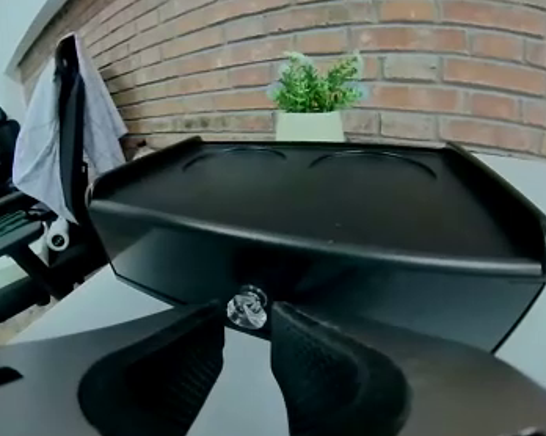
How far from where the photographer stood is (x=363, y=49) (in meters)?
0.41

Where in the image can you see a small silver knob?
[245, 308]

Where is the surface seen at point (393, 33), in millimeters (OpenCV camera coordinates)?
(256, -360, 367)

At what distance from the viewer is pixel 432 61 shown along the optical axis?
368 mm

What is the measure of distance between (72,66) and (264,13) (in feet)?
2.12

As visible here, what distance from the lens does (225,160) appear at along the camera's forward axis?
16.7cm

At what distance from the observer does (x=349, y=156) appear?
0.530ft

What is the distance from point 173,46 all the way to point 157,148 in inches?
15.02

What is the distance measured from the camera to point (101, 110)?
0.66 m

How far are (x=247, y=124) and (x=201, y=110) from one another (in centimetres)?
16.4

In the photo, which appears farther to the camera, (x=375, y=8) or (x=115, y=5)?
(x=115, y=5)

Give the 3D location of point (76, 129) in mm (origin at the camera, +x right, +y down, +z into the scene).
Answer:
(-611, -259, 550)

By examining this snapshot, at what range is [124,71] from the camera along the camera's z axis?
26.76 inches

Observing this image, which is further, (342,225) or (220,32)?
(220,32)

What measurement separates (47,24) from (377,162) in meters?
1.81

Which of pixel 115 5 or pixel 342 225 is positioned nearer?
pixel 342 225

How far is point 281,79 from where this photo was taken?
41.1 cm

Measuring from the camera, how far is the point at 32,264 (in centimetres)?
47.3
